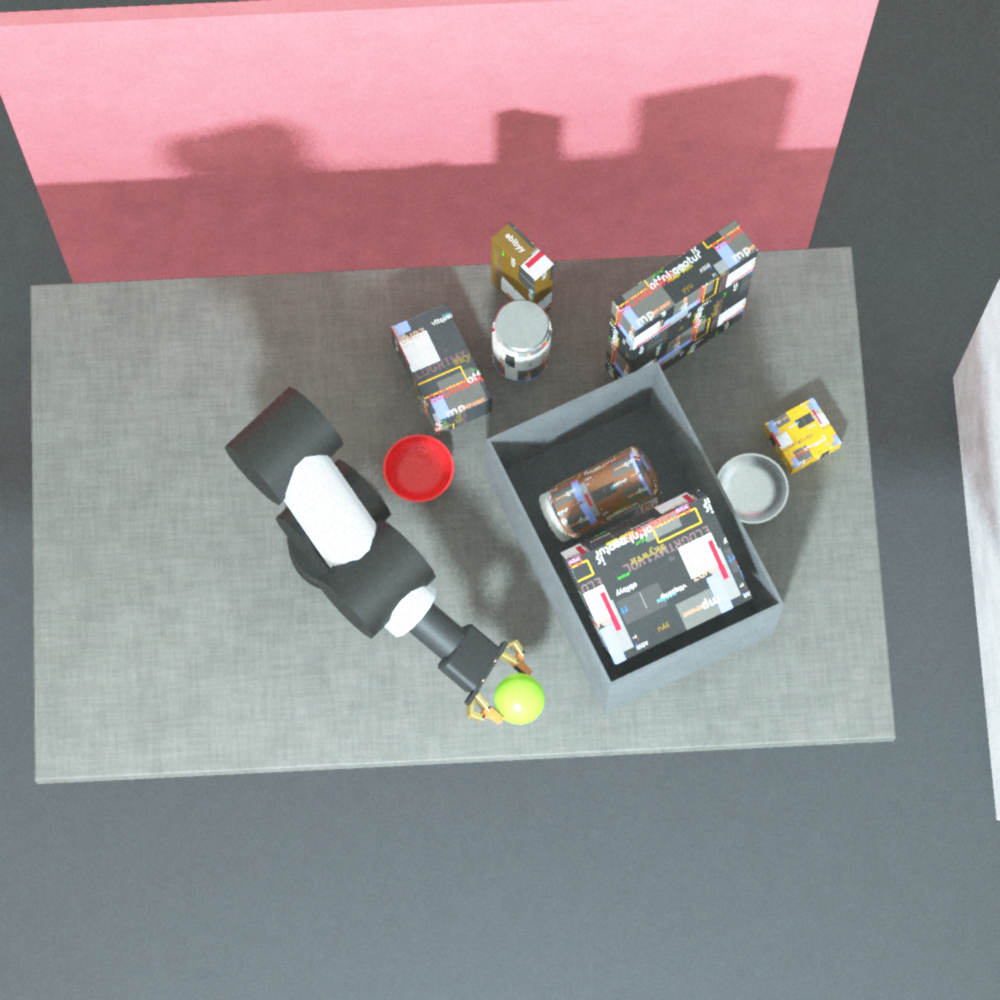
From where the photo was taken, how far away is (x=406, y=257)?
4.836 m

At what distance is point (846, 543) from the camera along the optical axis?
4.177m

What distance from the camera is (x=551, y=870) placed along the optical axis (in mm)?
4717

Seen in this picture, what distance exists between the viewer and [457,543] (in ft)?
13.697

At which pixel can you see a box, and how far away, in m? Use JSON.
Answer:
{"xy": [441, 369], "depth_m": 4.181}

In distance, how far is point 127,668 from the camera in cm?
412.3

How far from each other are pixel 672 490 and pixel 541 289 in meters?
0.338

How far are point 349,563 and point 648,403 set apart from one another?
22.86 inches

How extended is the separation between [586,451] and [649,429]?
0.095 m

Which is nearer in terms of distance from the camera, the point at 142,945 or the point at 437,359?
the point at 437,359

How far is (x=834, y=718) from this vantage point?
4.107 metres

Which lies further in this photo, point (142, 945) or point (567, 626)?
point (142, 945)

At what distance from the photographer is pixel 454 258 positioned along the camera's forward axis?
4.851m

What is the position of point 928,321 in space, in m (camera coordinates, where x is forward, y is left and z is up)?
(4.976, -0.716, 0.298)

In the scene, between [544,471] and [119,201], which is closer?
[544,471]

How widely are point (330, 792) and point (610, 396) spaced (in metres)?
0.983

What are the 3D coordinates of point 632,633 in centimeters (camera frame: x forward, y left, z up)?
(396.9, -17.7, -17.8)

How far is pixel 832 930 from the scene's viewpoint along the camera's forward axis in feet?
15.394
